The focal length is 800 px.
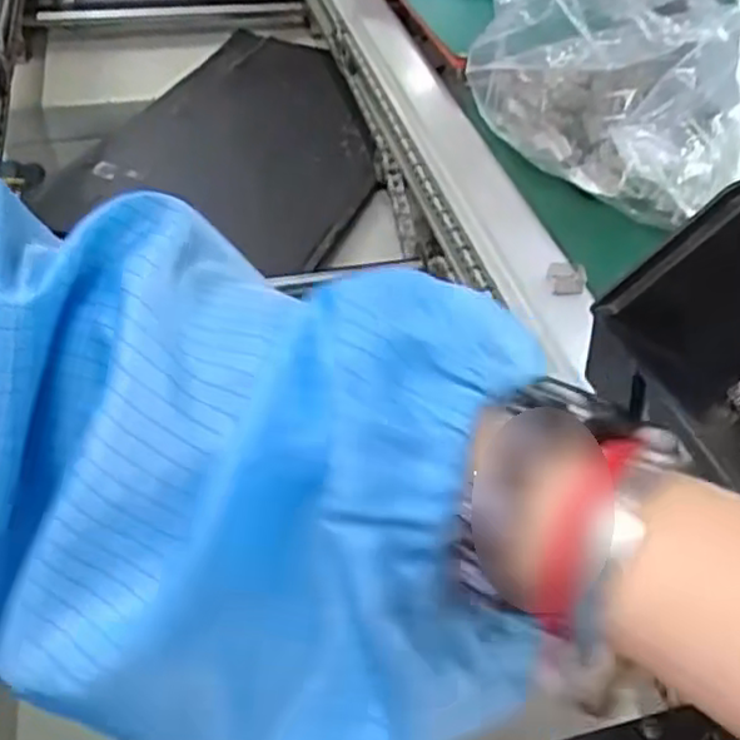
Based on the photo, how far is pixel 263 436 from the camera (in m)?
0.182

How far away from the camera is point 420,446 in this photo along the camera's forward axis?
0.536 ft

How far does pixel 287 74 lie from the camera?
0.877 meters

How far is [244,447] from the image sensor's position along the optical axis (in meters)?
0.185

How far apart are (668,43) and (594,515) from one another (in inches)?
11.95

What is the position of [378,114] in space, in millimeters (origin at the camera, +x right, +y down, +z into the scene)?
(7, -203, 627)

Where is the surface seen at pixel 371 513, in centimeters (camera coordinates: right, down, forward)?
(0.0, 2.9, 16.1)

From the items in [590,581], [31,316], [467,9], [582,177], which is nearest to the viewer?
[590,581]

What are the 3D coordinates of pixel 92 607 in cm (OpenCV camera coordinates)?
(-6.6, 5.6, 19.4)

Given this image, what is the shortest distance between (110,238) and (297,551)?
11.7cm

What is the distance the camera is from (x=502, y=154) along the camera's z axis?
0.538 meters

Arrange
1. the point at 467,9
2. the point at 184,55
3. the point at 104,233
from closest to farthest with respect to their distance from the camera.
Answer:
the point at 104,233 → the point at 467,9 → the point at 184,55

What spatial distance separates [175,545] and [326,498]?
49 millimetres

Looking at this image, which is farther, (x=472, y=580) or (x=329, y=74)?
(x=329, y=74)

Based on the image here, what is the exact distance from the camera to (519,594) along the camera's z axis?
0.165 metres

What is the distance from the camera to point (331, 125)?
802 mm

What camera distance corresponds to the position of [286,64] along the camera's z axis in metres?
0.901

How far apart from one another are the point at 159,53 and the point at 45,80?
0.138 metres

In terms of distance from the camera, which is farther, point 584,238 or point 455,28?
point 455,28

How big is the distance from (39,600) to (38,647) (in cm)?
1.1

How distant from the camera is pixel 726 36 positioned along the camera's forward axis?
0.350 m

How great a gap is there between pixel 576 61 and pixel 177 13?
668 millimetres

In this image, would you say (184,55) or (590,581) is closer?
(590,581)
